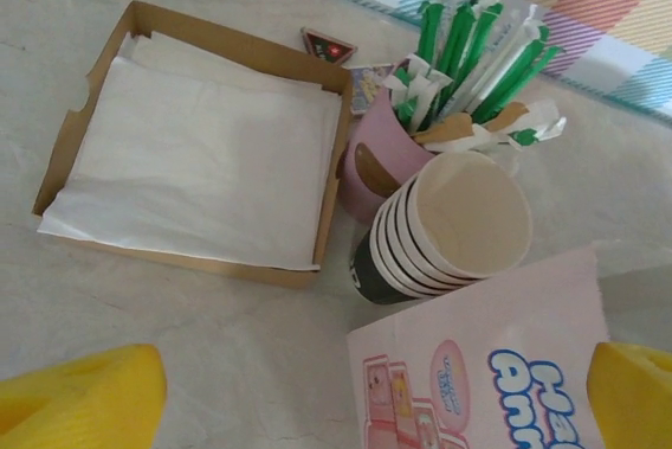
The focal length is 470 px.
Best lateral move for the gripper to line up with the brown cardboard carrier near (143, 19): left.
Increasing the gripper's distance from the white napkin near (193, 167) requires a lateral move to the right.
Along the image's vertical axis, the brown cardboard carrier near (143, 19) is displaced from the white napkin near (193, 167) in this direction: up.
